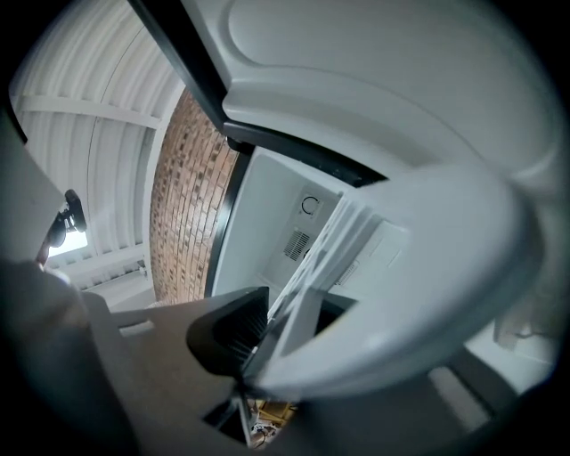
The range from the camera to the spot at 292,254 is 388mm.
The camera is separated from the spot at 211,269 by 221mm.
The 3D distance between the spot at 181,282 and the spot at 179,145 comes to 1050mm.
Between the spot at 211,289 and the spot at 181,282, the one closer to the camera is the spot at 211,289.
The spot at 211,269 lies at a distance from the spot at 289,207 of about 223mm.
